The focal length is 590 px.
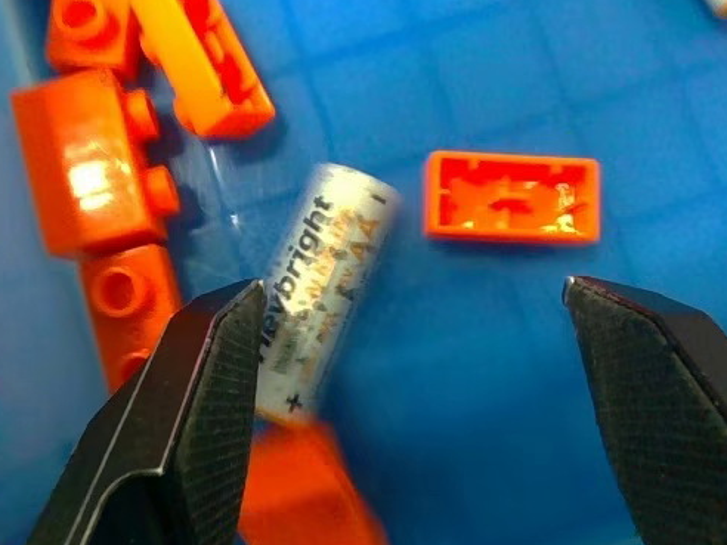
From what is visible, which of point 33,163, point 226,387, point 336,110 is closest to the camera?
point 226,387

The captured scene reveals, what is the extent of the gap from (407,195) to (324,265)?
0.086 ft

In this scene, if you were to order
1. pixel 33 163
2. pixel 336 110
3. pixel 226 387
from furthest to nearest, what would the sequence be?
pixel 336 110 → pixel 33 163 → pixel 226 387

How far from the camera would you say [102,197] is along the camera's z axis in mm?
107

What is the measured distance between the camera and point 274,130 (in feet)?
0.414

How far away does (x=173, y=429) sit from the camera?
2.45 inches

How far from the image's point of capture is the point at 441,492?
0.397ft

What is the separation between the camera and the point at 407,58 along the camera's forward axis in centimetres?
13.1

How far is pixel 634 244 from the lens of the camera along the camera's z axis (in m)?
0.132

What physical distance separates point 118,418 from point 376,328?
0.220ft

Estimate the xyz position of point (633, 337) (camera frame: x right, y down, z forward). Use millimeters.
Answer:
(37, 9, 82)

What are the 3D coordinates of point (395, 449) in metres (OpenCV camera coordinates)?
(0.006, 0.036, 0.122)

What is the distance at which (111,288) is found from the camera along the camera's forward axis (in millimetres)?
108

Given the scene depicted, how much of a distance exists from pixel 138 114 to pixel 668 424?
0.105 meters

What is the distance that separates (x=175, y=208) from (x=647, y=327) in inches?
3.45

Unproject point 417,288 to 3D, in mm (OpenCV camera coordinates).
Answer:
(11, 3, 125)

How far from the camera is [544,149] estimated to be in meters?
0.132

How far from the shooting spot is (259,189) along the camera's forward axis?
124mm

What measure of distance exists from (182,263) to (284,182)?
0.091ft

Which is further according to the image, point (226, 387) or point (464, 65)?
point (464, 65)

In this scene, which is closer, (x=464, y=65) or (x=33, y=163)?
(x=33, y=163)

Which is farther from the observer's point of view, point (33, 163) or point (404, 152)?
point (404, 152)
